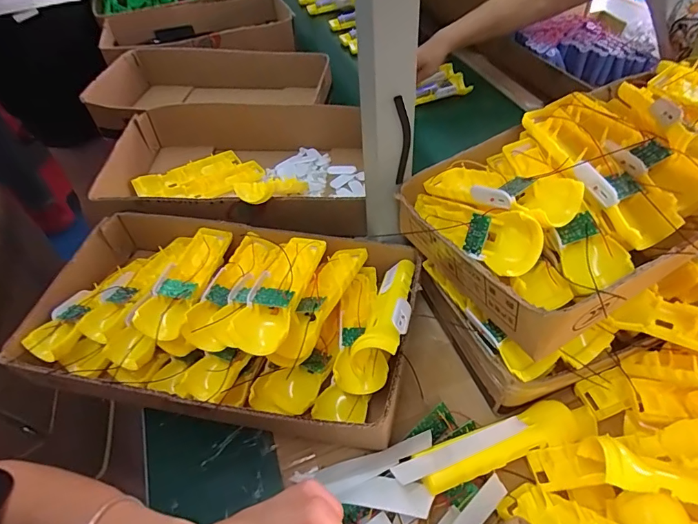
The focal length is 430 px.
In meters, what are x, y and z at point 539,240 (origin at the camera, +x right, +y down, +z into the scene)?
(0.152, -0.017, 0.330)

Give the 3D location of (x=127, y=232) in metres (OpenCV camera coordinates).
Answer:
(-0.293, -0.039, 0.591)

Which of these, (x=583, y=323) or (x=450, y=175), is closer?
(x=583, y=323)

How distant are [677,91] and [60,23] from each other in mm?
1096

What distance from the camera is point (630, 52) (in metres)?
0.83

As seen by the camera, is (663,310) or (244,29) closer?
(663,310)

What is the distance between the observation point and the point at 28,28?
34.98 inches

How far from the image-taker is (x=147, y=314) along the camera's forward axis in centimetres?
44.8

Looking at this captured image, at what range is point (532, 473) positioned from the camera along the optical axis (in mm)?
397

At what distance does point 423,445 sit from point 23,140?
1497 mm

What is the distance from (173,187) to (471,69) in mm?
646

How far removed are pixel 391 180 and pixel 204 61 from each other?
2.042ft

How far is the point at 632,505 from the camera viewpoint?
329 mm

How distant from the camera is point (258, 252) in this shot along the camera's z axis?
0.53m

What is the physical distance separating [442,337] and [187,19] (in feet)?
3.26

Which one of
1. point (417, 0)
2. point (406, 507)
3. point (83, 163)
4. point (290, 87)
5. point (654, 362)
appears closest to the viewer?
point (417, 0)

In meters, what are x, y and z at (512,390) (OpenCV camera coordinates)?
(0.156, 0.122, 0.396)

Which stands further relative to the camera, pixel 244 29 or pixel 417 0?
pixel 244 29

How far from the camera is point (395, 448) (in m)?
0.41

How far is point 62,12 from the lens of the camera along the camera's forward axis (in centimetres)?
91.0

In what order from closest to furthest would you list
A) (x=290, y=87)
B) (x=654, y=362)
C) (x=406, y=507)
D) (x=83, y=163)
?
(x=406, y=507), (x=654, y=362), (x=290, y=87), (x=83, y=163)

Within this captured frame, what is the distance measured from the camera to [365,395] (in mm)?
429

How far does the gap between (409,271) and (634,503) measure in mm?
288
